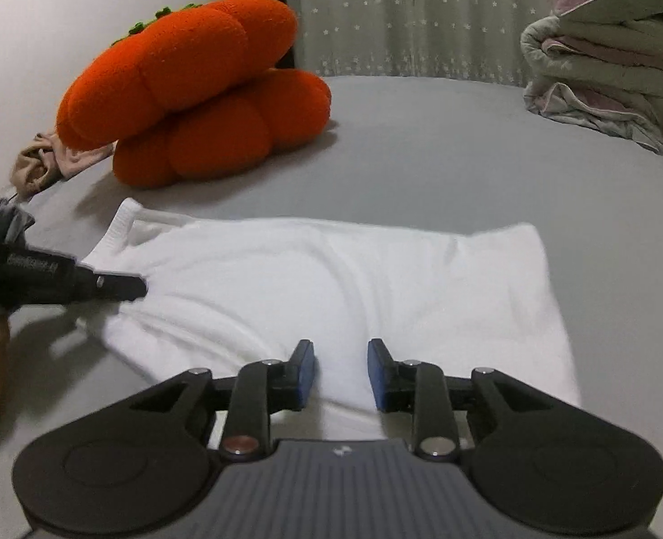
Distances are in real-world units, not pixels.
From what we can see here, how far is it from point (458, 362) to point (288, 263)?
0.11 m

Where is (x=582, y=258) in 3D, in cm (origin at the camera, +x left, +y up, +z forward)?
(-18.1, 0.8, 19.0)

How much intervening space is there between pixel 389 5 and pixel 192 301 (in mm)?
2222

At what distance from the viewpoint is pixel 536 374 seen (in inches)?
4.69

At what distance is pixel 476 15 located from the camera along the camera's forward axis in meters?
1.39

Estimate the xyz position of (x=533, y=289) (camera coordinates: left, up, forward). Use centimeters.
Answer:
(-10.8, -1.1, 15.5)

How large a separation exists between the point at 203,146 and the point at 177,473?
1.081 ft

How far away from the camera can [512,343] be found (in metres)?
0.13

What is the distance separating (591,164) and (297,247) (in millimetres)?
397

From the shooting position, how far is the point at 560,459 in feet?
0.14

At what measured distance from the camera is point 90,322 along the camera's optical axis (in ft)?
0.62

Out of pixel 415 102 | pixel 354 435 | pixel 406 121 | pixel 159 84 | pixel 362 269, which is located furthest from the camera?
pixel 415 102

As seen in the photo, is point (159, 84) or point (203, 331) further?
point (159, 84)

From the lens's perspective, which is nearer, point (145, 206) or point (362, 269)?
point (362, 269)

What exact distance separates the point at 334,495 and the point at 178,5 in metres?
2.35

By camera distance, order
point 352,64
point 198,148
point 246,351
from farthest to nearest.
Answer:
point 352,64 > point 198,148 > point 246,351

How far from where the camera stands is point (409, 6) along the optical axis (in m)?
1.53

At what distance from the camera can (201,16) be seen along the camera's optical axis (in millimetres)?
235

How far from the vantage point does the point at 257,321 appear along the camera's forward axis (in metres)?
0.16

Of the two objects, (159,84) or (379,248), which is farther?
(159,84)

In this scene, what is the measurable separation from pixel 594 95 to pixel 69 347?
2.788 ft

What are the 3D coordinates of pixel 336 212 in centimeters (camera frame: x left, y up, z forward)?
(-0.4, 4.8, 27.5)

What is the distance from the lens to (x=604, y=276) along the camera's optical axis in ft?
0.56
